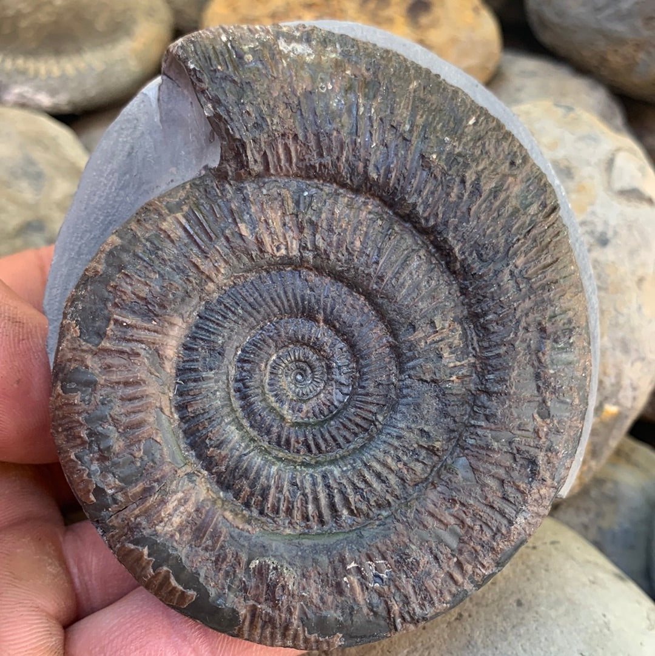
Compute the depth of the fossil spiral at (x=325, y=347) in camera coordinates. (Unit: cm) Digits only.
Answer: 15.4
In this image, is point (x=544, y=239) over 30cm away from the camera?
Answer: No
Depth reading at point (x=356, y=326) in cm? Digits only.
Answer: 15.3
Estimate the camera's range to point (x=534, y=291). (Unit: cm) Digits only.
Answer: 15.3
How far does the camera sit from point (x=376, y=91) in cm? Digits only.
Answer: 15.4
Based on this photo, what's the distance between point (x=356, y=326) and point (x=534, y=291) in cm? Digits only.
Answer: 3.0
